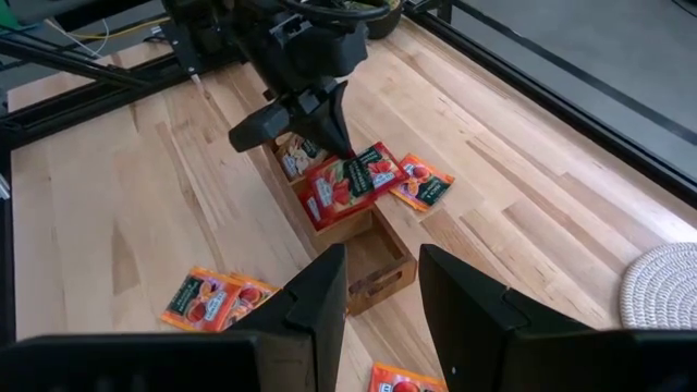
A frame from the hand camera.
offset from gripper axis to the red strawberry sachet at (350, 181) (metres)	0.017 to the left; 0.070 down
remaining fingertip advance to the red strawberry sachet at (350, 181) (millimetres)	290
